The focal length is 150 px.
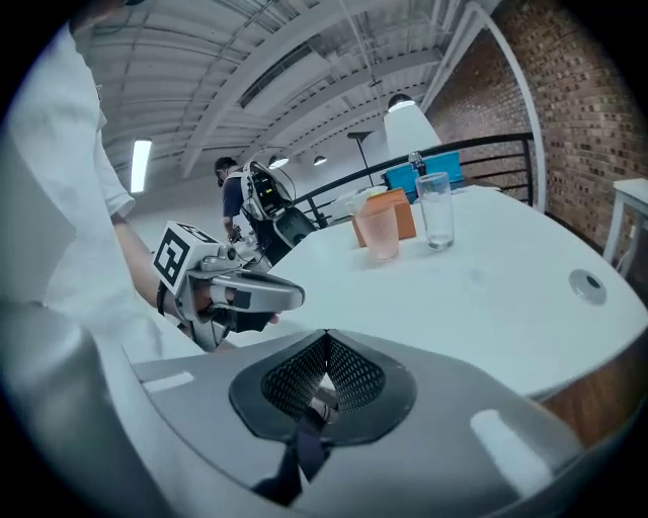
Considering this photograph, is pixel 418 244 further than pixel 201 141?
No

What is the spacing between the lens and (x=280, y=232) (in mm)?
930

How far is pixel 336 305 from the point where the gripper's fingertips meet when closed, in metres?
0.14

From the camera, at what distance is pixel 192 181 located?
2766 millimetres

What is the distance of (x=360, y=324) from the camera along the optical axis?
0.19 meters

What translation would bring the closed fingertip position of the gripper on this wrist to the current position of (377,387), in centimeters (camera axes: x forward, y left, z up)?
(-5.3, -3.0, -0.5)

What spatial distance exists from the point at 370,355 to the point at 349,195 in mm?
821

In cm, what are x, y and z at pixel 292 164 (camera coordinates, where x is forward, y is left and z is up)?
(499.6, 119.9, 333.4)

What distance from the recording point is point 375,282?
254 mm

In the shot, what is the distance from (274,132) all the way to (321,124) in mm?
1814

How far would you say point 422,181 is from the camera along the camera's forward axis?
0.686ft

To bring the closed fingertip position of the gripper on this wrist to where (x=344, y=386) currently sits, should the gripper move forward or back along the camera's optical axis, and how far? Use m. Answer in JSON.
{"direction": "back", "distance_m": 0.030}

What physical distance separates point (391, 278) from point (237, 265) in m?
0.25

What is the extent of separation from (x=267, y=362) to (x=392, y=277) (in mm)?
234

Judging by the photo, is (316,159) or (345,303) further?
(316,159)

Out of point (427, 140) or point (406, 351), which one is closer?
point (406, 351)

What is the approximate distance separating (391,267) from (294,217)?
2.938 feet

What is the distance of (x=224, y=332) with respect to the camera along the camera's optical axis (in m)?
0.16

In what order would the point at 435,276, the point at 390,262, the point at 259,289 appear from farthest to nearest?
1. the point at 390,262
2. the point at 435,276
3. the point at 259,289

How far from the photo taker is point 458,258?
0.677 feet

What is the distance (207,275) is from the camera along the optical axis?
0.14m

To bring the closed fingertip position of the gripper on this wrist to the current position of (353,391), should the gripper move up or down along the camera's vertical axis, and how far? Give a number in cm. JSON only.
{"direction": "down", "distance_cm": 2.3}

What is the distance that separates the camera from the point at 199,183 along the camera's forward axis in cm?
292.2

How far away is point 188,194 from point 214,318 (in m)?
4.24

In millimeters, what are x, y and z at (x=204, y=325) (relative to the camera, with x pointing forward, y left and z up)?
(147, 146, -84)

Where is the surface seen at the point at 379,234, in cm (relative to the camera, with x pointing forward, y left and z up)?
(27.7, -10.1, 4.2)

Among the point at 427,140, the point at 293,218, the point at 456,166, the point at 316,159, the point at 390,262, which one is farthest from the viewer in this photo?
the point at 316,159
